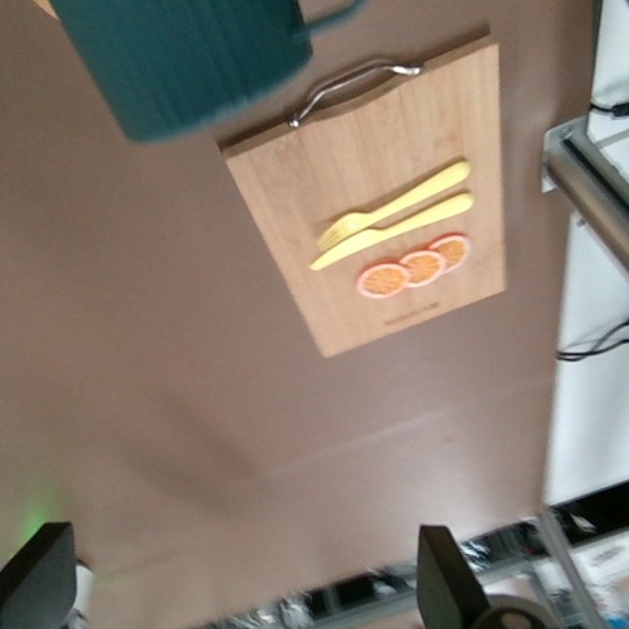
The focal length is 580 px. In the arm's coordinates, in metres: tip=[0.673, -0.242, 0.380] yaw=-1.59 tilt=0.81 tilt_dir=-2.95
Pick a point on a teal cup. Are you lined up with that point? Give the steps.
Teal cup: pixel (179, 47)
Where the gripper would land if it went straight down: (139, 17)
Gap right in the image ≈ 0.009 m
Gap up in the image ≈ 0.090 m (as if seen from straight overhead; perspective puts the point's pixel below the landing spot)
Image right, in the arm's axes = (cos(yaw), sin(yaw)) = (cos(-1.59), sin(-1.59)) = (-0.019, -1.000)
Image up, in the arm's axes = (-sin(yaw), cos(yaw)) = (1.000, -0.019)
Move = gap right × image right + gap up × image up = 0.009 × (-0.019, -1.000) + 0.090 × (1.000, -0.019) = (0.090, -0.011) m
Target = tip + move = (0.673, -0.242) + (0.090, -0.011) = (0.763, -0.253) m
Length of the move = √(0.090² + (-0.011)²) = 0.091 m
Lined up (within 0.02 m)? 0.091 ≥ 0.02, so no
